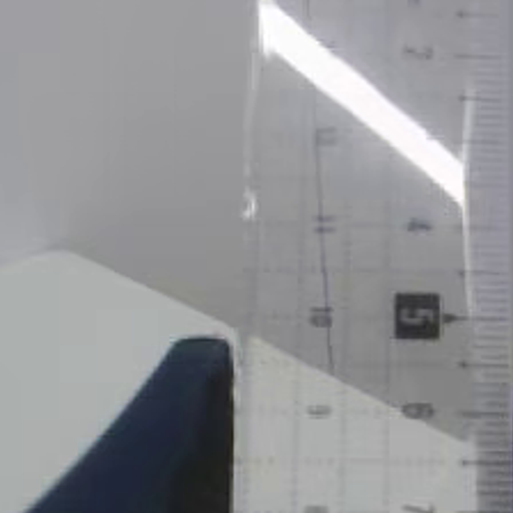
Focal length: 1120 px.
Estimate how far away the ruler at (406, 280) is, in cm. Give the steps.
Real size ≈ 2.9 cm
Edge pixels: (253, 280), (511, 280)
Size in the image = 511 - 253 = 258 px
Depth = focal length * real size / size in the image = 1120 * 2.9 / 258 = 12.6 cm
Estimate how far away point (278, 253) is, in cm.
12.7
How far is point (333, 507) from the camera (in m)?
0.120
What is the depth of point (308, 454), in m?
0.122
